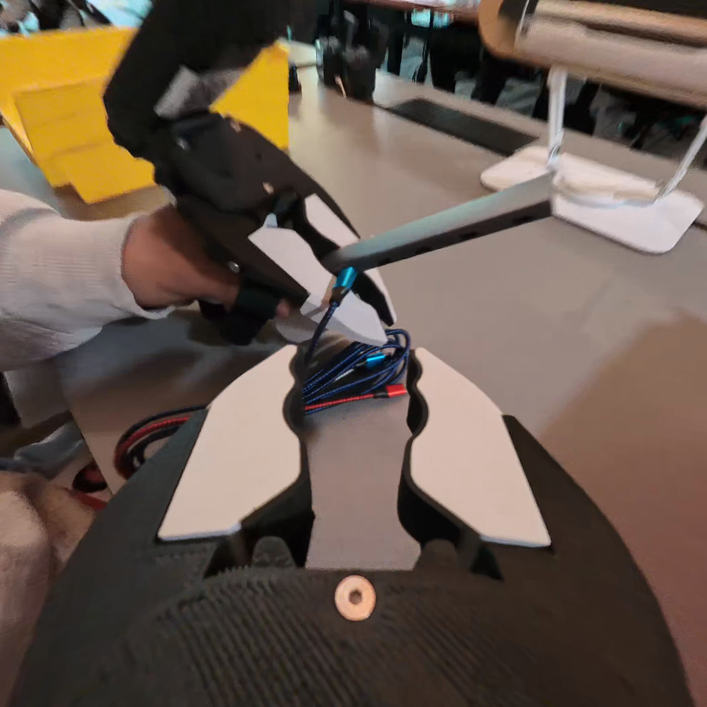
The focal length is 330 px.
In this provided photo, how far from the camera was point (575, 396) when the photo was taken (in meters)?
0.228

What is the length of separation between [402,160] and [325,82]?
35.7 cm

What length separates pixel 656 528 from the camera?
174mm

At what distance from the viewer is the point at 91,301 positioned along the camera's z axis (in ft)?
0.658

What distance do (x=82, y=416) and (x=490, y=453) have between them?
24.4cm

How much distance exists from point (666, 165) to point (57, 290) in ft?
2.366

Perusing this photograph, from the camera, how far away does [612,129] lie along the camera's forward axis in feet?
7.379

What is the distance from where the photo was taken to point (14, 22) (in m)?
0.833

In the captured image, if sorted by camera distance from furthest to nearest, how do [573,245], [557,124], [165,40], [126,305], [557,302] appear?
[557,124]
[573,245]
[557,302]
[126,305]
[165,40]

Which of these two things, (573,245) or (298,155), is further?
(298,155)

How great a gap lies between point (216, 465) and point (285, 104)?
0.504 meters

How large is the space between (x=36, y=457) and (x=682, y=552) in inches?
18.37

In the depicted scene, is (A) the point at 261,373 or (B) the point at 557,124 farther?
(B) the point at 557,124

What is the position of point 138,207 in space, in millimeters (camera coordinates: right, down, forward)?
(-233, -157, 371)

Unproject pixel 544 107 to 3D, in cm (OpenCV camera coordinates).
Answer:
(96.3, -123.1, 171.7)

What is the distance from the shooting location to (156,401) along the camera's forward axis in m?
0.219

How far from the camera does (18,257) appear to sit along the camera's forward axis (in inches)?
7.47

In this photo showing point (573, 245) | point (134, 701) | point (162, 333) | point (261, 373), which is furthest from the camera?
point (573, 245)

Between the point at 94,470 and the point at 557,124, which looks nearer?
the point at 94,470

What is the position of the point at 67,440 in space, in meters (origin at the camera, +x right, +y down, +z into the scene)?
(-0.265, 0.082, 0.307)

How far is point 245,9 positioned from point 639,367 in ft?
1.017

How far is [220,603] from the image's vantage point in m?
0.048

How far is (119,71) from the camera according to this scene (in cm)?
15.2
